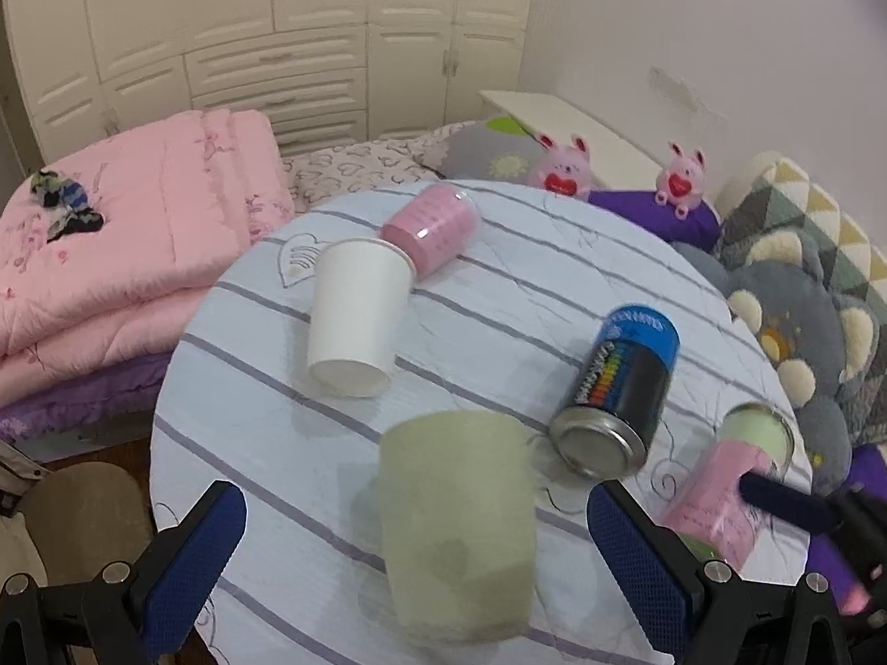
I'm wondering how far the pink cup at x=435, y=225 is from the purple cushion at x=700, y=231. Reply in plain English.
Looks like 78.6 cm.
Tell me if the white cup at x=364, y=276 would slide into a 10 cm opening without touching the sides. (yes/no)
yes
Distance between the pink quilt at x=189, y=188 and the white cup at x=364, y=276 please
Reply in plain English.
Close to 76.6 cm.
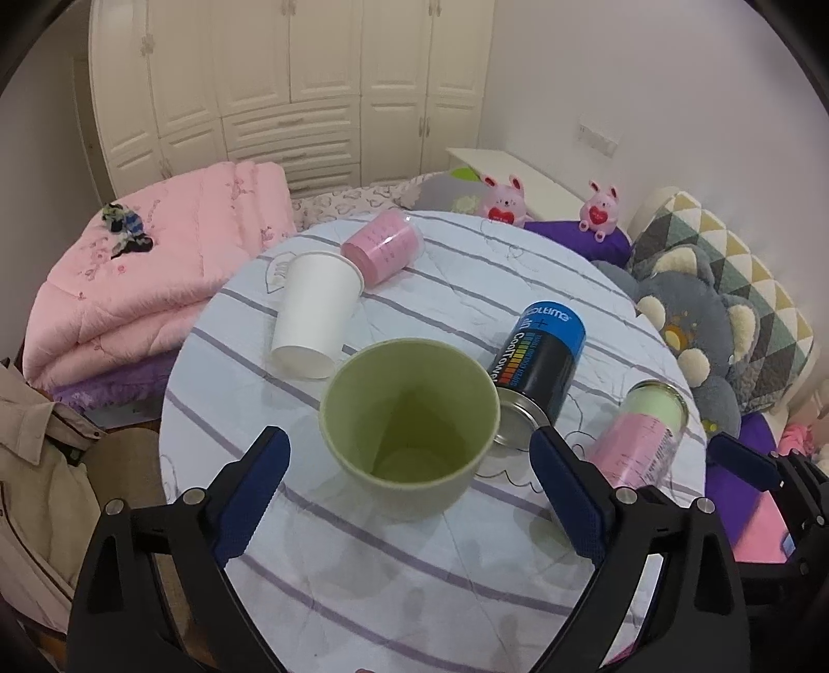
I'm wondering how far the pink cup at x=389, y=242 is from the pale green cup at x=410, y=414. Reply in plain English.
Looks like 18.4 cm.
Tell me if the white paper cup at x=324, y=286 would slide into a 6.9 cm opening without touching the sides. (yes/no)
yes
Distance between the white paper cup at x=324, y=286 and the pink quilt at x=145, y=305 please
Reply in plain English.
Close to 62.9 cm.
